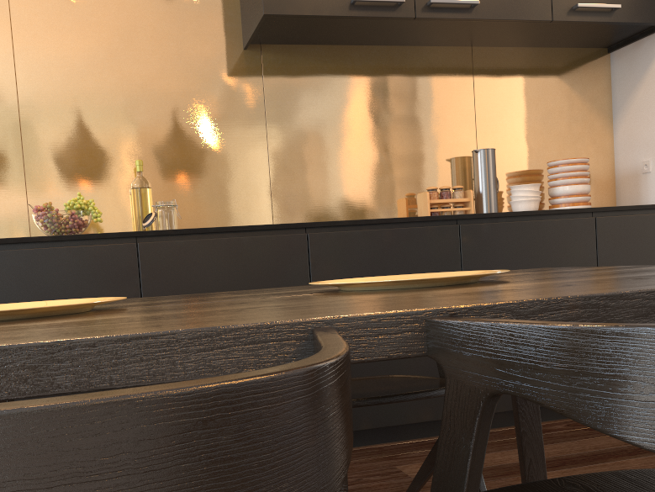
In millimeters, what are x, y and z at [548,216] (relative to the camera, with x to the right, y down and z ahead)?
(919, -120, 3136)

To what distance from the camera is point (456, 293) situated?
95cm

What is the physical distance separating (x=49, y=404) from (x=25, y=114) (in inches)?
124

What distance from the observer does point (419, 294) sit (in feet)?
3.24

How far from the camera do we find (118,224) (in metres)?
3.31

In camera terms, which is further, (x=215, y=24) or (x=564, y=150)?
(x=564, y=150)

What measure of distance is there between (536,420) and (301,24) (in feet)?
6.81

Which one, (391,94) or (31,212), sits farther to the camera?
(391,94)

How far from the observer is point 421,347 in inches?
28.1

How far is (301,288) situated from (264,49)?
2.15 meters

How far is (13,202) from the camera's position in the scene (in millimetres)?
3192

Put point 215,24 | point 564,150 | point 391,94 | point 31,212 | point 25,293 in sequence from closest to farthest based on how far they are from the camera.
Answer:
1. point 25,293
2. point 31,212
3. point 215,24
4. point 391,94
5. point 564,150

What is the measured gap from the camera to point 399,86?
371 cm

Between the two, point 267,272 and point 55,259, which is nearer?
point 55,259

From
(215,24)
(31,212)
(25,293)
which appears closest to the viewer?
(25,293)

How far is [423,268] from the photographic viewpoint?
9.67 ft

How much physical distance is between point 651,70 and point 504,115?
0.72m

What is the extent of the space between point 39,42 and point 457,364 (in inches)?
121

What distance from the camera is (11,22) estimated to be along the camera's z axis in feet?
10.6

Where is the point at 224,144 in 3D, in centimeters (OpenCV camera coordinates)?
(-47, -46, 346)

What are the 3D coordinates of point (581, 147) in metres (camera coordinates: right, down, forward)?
(1.33, -0.51, 3.98)

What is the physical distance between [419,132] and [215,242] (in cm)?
143

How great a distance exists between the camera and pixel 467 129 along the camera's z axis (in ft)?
12.5
